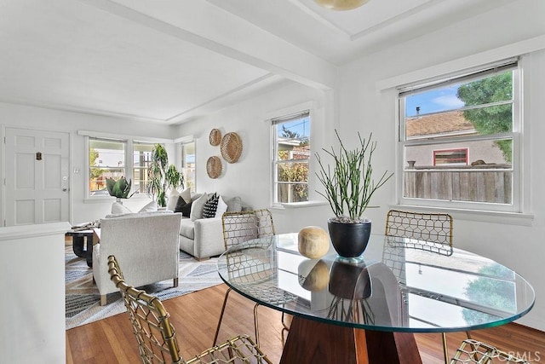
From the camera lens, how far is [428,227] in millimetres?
2523

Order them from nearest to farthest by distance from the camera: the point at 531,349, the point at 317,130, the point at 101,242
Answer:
the point at 531,349 < the point at 101,242 < the point at 317,130

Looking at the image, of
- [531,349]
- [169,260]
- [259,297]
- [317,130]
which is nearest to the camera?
[259,297]

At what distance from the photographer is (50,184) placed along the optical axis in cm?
527

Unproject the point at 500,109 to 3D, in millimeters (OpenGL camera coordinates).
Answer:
(1833, 582, -2229)

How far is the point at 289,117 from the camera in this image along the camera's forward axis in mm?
4074

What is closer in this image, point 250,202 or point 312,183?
point 312,183

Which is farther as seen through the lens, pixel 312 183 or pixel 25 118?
pixel 25 118

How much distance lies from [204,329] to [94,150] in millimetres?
5249

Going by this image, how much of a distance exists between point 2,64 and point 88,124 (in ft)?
7.89

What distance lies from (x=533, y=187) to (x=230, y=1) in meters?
2.67

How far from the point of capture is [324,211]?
3.24 m

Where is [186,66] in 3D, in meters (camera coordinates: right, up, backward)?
(-1.06, 1.42, -3.43)

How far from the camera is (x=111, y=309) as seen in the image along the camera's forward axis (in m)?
2.41

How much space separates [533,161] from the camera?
80.7 inches

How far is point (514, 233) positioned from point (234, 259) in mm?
2156

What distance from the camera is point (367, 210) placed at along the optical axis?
3088mm

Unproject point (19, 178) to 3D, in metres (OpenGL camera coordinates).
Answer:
(-4.57, 0.06, -5.00)

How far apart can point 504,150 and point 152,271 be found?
3.24m

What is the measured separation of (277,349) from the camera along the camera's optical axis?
1832 millimetres

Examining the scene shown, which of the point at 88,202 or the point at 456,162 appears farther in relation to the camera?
the point at 88,202

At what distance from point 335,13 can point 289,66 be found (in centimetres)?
65

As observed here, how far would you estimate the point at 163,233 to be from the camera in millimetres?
2670
